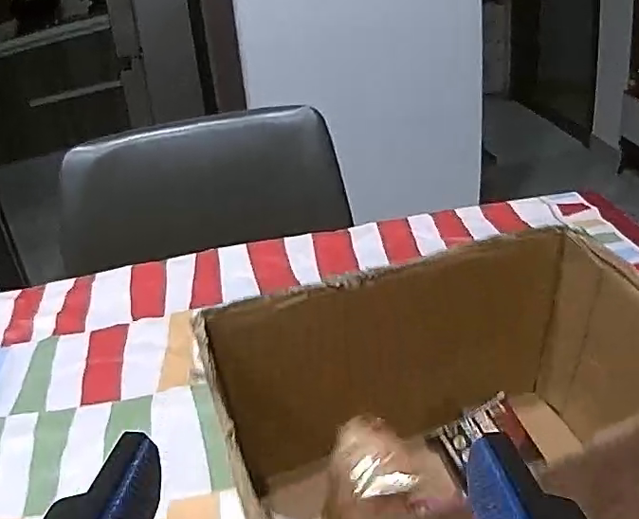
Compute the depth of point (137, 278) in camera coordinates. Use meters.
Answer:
0.621
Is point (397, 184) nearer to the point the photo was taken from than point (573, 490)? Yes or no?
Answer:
no
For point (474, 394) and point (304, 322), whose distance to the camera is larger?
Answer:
point (474, 394)
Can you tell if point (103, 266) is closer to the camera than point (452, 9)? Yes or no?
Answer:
yes
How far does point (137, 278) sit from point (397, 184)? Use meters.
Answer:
1.014
